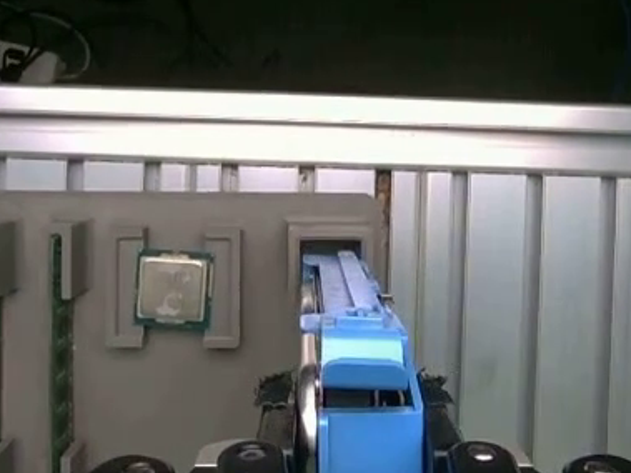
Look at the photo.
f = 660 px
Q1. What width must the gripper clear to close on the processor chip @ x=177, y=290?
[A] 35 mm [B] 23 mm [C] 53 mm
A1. A

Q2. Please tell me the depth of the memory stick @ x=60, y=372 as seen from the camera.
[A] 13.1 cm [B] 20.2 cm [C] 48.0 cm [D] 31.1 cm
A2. D

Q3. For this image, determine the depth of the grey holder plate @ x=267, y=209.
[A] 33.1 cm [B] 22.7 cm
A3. A

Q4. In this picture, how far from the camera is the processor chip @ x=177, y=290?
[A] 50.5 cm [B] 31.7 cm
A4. B

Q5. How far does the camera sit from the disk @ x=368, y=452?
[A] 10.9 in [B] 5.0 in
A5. B

